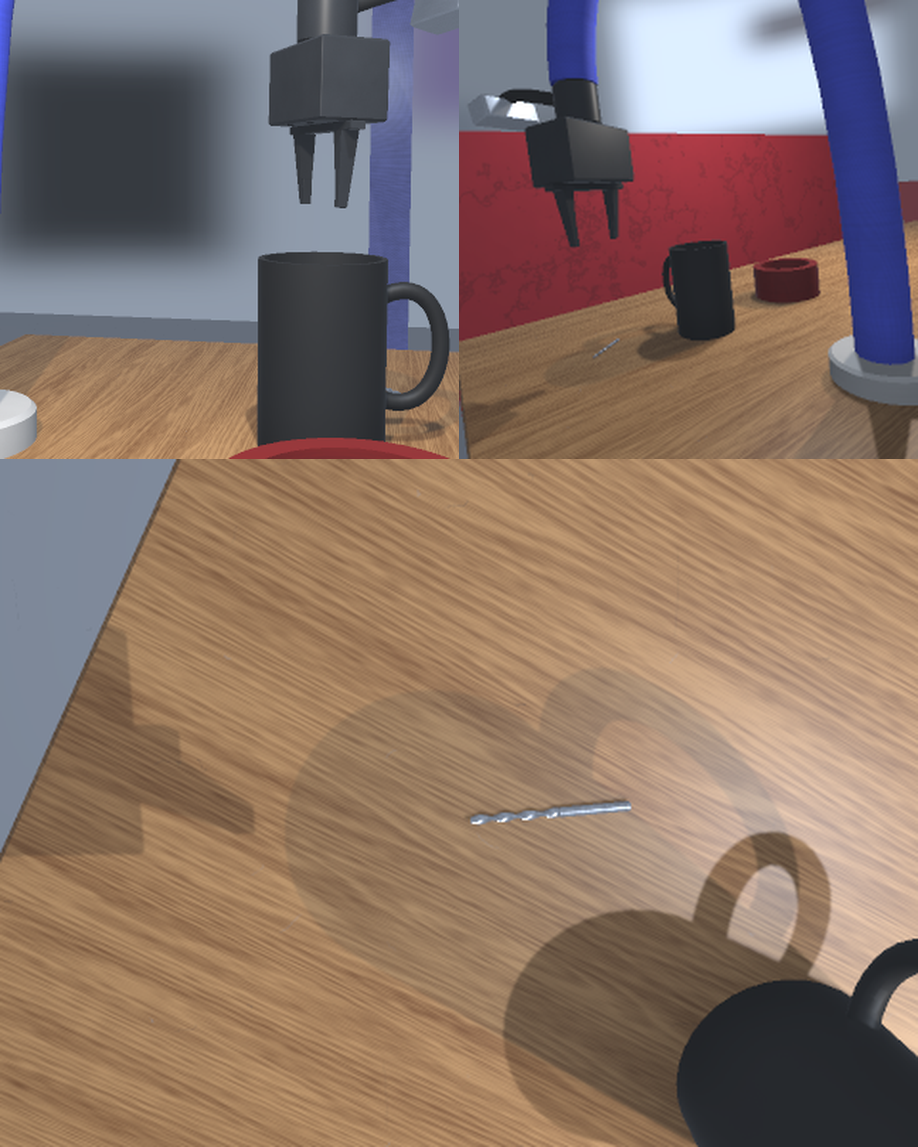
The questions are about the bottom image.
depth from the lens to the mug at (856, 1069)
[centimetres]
Roughly 23.6 cm.
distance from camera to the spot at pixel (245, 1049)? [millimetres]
Roughly 292 mm.
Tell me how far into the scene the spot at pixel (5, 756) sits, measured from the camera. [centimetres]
Roughly 104.1 cm.
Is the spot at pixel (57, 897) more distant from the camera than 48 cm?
Nope.
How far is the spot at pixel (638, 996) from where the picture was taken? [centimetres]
Roughly 29.2 cm.
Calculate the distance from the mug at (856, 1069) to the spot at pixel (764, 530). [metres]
Roughly 0.156 m.
